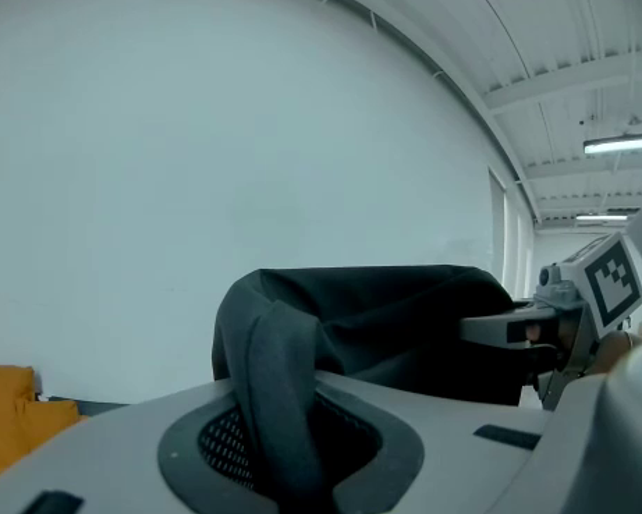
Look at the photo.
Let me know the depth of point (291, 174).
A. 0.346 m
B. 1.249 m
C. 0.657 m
C

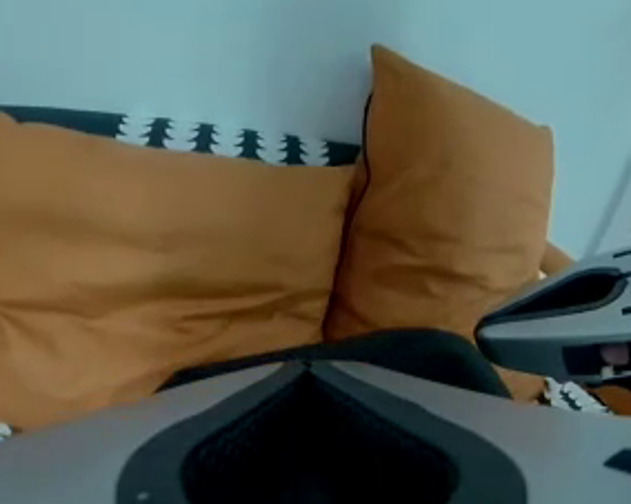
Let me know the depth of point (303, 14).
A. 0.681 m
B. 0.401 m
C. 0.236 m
B

